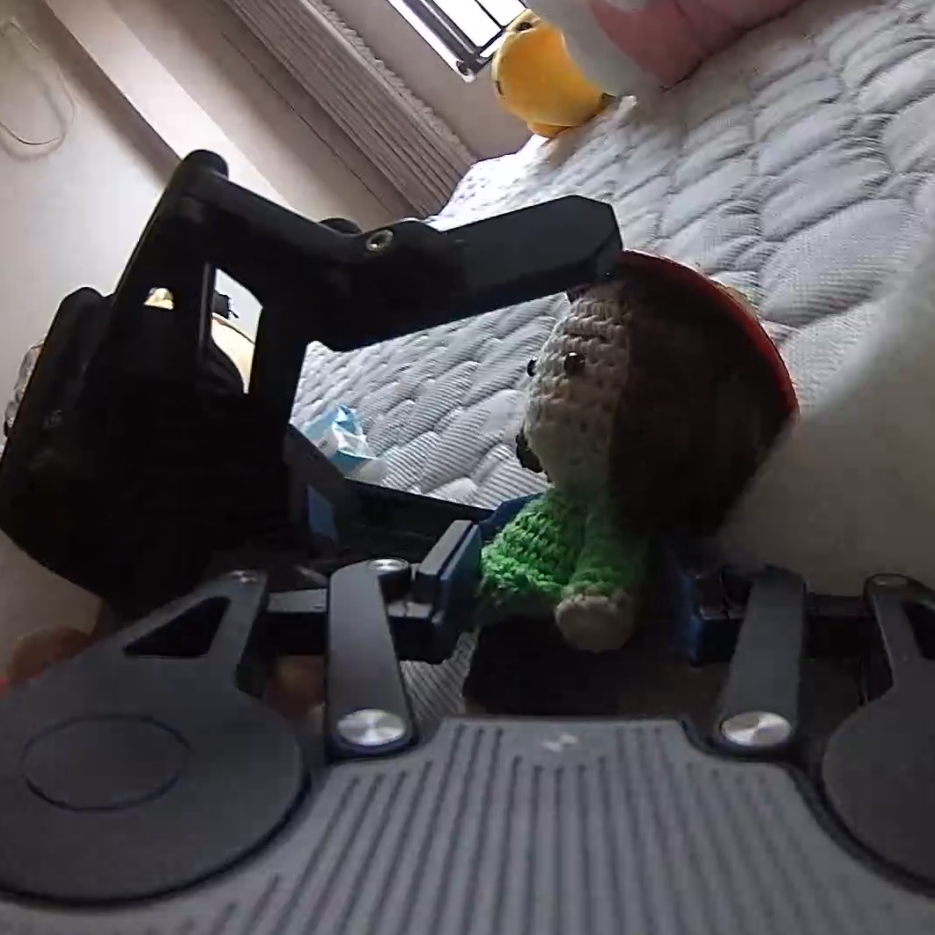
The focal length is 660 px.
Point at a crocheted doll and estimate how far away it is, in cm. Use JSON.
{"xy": [661, 392], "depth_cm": 13.7}
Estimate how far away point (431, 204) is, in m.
2.446
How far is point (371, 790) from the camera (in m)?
0.047
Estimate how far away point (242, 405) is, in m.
0.134
